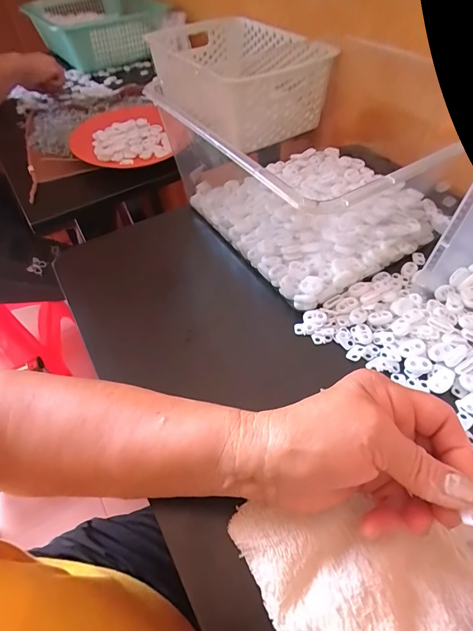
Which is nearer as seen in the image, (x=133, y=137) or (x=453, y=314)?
(x=453, y=314)

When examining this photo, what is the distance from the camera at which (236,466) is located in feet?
0.68

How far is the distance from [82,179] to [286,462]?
53.3 cm

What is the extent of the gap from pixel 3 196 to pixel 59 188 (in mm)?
309

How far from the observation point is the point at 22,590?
0.19 m

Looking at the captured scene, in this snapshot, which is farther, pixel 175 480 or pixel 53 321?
pixel 53 321

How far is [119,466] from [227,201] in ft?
1.16

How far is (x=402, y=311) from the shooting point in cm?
33.6

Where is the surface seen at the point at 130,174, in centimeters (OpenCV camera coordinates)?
(-15.7, -20.8, 52.9)

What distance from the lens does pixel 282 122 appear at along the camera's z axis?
1.885 ft

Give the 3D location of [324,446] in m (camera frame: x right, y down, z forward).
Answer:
(0.047, 0.069, 0.188)

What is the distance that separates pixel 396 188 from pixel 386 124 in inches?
9.06

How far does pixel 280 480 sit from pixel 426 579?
0.11m

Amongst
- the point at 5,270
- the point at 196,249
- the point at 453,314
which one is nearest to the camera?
the point at 453,314

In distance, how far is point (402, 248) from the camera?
39.5cm

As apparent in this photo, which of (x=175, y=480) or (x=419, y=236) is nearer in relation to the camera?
(x=175, y=480)

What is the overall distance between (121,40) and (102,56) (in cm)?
6.5

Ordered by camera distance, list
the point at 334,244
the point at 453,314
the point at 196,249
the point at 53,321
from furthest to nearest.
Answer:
1. the point at 53,321
2. the point at 196,249
3. the point at 334,244
4. the point at 453,314

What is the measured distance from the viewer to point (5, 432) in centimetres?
23.8

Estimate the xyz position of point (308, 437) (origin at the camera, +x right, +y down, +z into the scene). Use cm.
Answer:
(3.9, 6.6, 19.3)

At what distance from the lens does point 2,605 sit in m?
0.17

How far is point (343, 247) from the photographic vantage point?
38.7 centimetres

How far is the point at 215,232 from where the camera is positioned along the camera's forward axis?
0.46 metres
